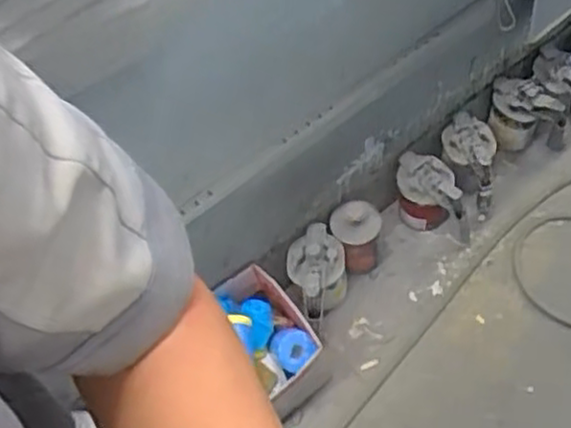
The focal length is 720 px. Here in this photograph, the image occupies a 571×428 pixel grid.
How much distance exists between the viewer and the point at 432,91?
1479 mm

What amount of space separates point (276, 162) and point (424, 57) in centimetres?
36.9

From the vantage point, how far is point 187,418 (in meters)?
0.32

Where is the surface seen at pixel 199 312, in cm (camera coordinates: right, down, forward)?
(-3.9, 4.7, 35.3)

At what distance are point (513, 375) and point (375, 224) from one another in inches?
16.23

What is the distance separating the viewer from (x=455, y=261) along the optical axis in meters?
1.54

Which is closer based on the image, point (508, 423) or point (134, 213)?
point (134, 213)

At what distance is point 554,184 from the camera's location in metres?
1.64

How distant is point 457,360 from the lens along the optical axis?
1434 mm

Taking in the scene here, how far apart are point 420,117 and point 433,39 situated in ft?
0.70

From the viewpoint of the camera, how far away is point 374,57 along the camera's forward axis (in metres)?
1.27

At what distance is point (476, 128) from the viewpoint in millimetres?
1560

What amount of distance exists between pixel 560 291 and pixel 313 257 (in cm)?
53.0

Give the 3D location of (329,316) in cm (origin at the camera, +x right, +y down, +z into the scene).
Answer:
(9.4, 21.4, 151.2)

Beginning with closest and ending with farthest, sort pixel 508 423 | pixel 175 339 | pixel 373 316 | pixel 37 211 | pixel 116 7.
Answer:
pixel 37 211
pixel 175 339
pixel 116 7
pixel 508 423
pixel 373 316

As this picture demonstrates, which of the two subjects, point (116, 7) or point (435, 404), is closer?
point (116, 7)

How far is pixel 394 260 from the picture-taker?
5.187 ft

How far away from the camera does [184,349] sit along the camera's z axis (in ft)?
1.12

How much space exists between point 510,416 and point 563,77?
80.7 cm

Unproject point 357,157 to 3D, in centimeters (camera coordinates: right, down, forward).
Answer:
(14.8, -11.4, 145.8)

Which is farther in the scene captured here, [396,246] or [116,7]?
[396,246]

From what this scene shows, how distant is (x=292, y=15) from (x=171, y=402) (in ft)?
2.90

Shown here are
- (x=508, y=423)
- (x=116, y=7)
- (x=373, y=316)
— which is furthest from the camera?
(x=373, y=316)
